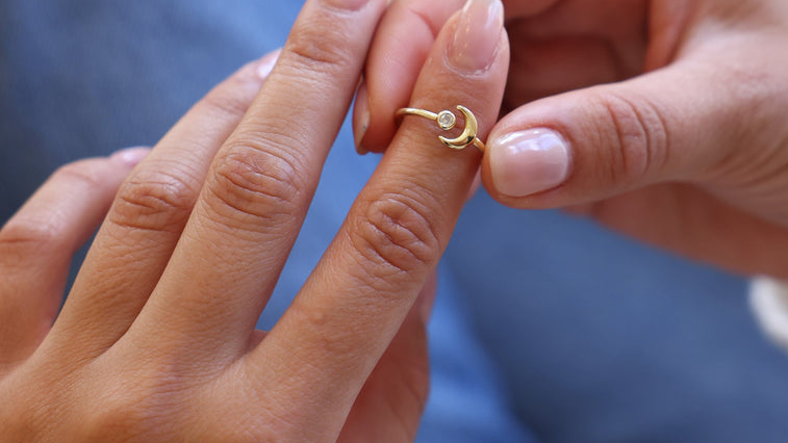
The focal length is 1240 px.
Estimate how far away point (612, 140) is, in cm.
23.6
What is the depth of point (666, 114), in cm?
24.1
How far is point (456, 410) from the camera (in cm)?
30.3
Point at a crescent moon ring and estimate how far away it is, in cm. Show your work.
Location: (448, 124)
Edges: (398, 109), (484, 144)
Size in the image = √((484 - 398)² + (144 - 109)²) = 93 px
Physical size ≈ 1.7 cm
Depth = focal length × physical size / size in the image = 1240 × 1.7 / 93 = 22.7 cm
